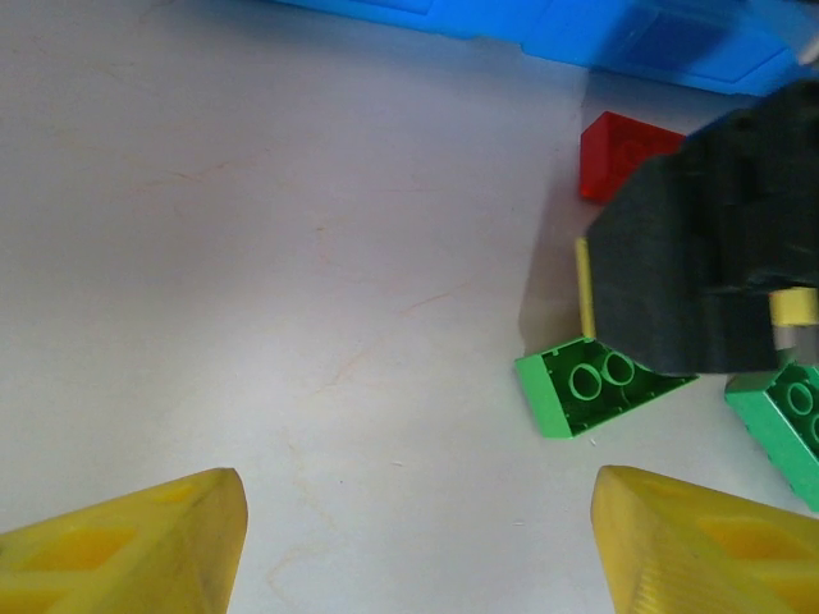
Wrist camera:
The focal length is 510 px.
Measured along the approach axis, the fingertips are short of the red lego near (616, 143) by 15.2 cm.
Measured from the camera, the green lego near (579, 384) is 18.5 cm away.
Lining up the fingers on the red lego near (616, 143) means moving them 8.5 cm to the right and 4.2 cm up.
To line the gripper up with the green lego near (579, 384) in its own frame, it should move 6.0 cm to the right and 3.4 cm down.
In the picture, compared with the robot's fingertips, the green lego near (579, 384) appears higher.
